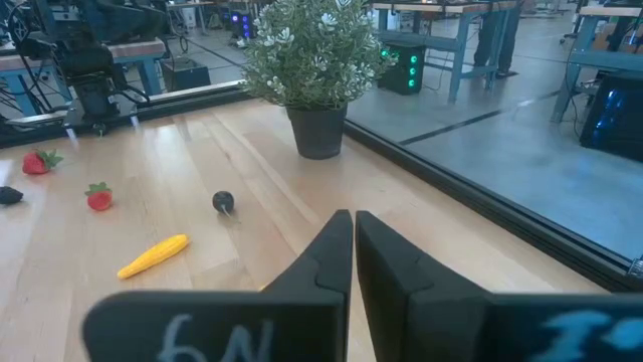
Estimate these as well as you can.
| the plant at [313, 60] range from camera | 366 millimeters |
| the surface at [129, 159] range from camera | 515 millimeters |
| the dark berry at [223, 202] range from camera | 373 millimeters |
